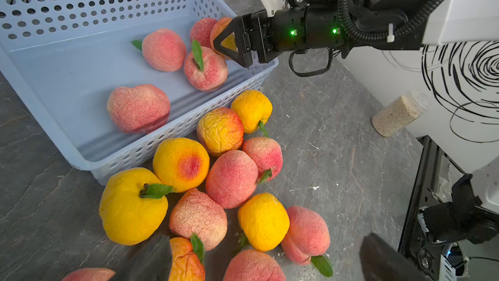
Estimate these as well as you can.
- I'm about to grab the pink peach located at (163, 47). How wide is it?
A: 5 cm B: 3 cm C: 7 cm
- C
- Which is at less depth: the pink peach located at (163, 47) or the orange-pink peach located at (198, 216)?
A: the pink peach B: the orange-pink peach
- B
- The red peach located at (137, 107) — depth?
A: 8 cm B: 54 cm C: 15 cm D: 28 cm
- D
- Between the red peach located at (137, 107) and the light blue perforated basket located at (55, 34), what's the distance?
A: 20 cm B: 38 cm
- A
